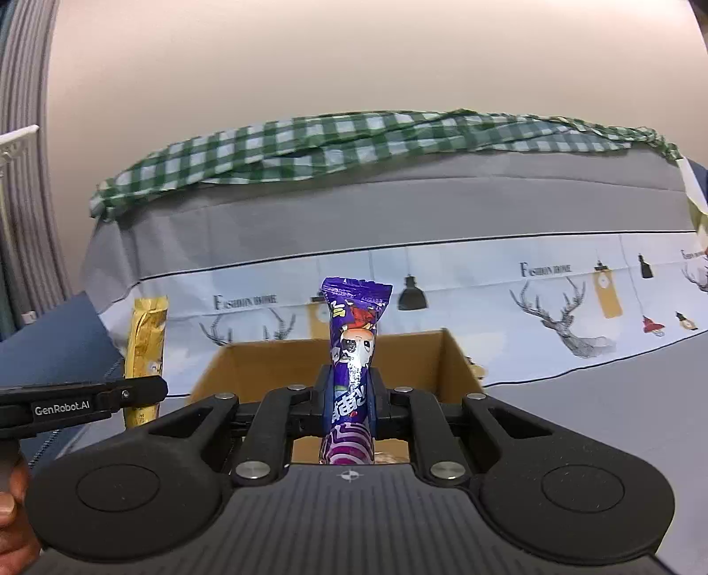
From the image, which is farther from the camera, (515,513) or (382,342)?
(382,342)

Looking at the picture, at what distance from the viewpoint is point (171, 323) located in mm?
619

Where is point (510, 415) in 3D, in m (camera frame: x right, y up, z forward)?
(0.043, -0.031, 0.077)

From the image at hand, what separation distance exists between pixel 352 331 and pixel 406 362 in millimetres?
268

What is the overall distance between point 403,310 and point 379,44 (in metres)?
0.644

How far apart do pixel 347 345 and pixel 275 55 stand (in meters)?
0.809

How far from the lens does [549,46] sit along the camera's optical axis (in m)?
0.603

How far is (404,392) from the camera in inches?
4.00

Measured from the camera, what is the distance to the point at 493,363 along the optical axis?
1.684 feet

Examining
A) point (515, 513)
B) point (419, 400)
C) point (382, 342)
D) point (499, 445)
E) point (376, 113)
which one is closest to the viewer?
point (515, 513)

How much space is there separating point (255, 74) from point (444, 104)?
0.462 metres

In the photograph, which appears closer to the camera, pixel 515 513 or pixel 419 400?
pixel 515 513

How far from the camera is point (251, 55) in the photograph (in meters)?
0.636

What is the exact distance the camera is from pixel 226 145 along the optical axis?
0.595 meters

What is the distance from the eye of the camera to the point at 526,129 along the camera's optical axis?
1.923 ft

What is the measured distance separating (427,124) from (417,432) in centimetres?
65.9

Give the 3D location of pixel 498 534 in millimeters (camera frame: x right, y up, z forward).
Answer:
(23, -37, 38)

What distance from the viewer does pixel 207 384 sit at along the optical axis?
333 millimetres

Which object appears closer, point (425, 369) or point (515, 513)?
point (515, 513)

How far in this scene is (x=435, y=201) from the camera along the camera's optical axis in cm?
60.9

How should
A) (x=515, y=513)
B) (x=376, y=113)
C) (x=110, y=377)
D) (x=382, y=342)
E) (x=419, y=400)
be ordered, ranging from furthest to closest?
1. (x=376, y=113)
2. (x=110, y=377)
3. (x=382, y=342)
4. (x=419, y=400)
5. (x=515, y=513)

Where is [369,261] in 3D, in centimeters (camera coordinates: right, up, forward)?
(3.5, 6.7, 61.9)

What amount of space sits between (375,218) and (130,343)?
50.0 cm
